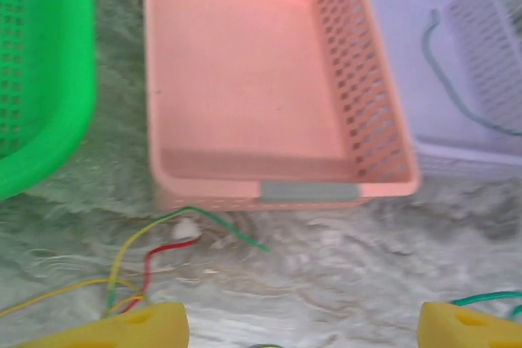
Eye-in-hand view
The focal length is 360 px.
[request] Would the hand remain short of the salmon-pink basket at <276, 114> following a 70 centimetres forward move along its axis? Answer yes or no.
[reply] No
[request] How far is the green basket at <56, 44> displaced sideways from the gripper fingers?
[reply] 14.1 centimetres left
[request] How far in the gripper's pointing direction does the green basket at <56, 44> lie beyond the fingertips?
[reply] 14.9 centimetres
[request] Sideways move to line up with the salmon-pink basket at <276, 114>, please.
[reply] 2.6 centimetres left
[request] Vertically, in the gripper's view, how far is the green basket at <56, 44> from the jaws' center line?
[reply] 5.8 centimetres up
